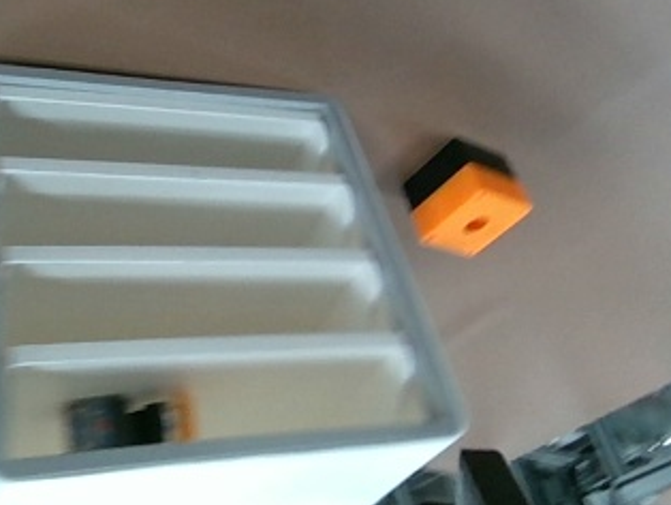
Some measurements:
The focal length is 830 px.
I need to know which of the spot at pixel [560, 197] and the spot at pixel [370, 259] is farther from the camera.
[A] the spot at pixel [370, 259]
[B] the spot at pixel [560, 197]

B

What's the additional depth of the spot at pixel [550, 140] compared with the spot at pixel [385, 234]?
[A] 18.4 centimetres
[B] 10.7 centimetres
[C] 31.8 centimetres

A

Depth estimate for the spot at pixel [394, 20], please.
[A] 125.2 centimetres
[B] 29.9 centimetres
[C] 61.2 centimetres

C

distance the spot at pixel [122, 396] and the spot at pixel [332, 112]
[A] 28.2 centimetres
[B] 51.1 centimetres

A

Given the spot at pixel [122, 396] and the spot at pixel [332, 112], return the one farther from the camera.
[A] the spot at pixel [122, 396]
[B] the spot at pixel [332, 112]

B

